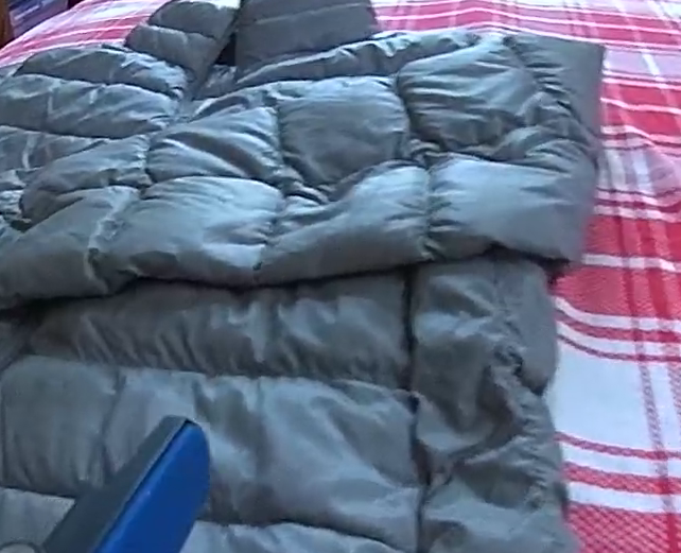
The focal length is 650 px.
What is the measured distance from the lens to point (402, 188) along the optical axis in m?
0.248

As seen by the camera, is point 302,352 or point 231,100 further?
point 231,100

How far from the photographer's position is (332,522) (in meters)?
0.157

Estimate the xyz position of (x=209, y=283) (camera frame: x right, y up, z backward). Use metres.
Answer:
(-0.047, -0.003, -0.228)

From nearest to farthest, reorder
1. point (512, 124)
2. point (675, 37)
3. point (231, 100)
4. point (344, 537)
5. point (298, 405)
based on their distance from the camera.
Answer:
point (344, 537) → point (298, 405) → point (512, 124) → point (231, 100) → point (675, 37)

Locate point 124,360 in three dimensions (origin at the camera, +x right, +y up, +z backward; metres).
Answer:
(-0.073, -0.028, -0.211)

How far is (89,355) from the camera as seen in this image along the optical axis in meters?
0.213

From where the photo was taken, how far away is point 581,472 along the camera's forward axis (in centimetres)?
17.8

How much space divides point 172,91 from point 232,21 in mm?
89

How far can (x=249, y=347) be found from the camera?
204 millimetres

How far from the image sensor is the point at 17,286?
9.34 inches

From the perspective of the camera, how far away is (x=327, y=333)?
0.667 feet

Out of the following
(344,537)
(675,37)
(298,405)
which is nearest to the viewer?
(344,537)

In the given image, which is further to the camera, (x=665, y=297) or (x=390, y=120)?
(x=390, y=120)

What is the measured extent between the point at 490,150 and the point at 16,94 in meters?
0.306

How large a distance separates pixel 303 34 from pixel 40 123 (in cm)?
19.2

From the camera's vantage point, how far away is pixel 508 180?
24.4 cm

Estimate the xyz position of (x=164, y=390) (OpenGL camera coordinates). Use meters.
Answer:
(-0.056, -0.035, -0.197)

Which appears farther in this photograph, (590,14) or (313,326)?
(590,14)

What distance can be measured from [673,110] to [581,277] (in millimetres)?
186

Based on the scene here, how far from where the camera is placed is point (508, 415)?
0.175 metres

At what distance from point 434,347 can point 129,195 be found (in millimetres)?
164

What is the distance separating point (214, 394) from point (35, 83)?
0.308 meters
